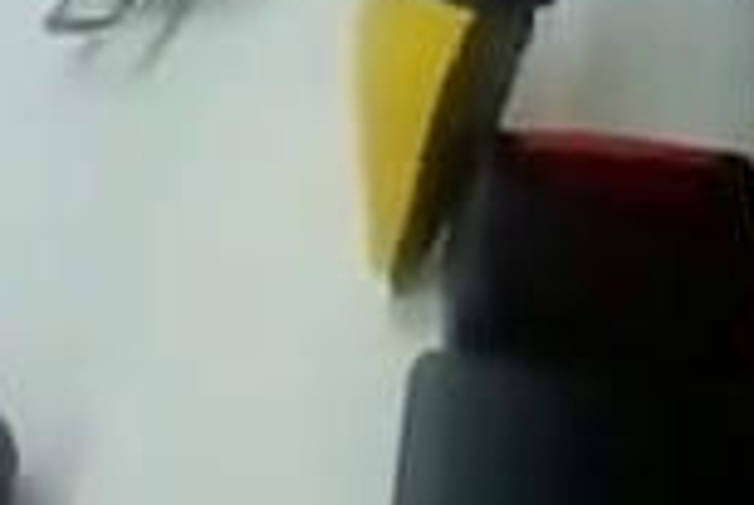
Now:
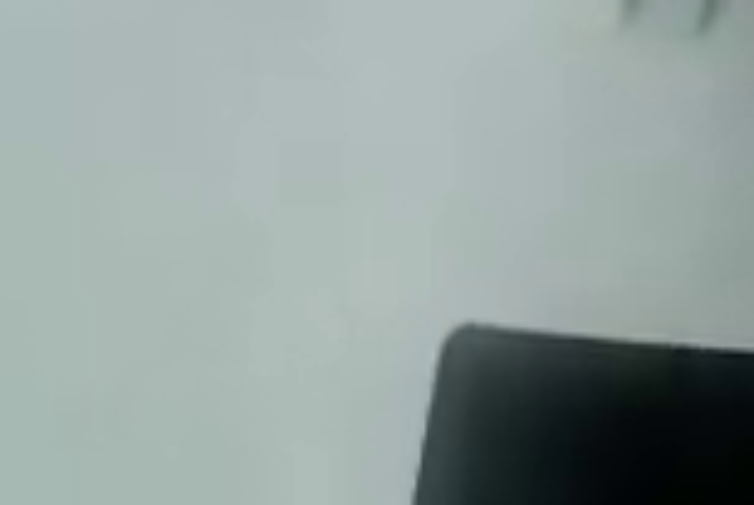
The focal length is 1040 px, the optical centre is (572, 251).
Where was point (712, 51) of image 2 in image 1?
[123, 97]
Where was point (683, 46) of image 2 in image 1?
[100, 95]
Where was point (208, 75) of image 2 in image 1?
out of view
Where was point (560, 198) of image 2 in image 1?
out of view
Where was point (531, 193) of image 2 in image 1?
out of view
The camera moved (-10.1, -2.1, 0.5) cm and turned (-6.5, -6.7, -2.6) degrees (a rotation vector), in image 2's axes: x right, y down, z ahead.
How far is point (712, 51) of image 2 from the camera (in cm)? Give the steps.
In image 1: (123, 97)
Lens distortion: too large to triangulate
Depth by eye ≈ 21.3 cm
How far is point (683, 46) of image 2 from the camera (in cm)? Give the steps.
In image 1: (100, 95)
Lens distortion: too large to triangulate
Depth by eye ≈ 21.5 cm
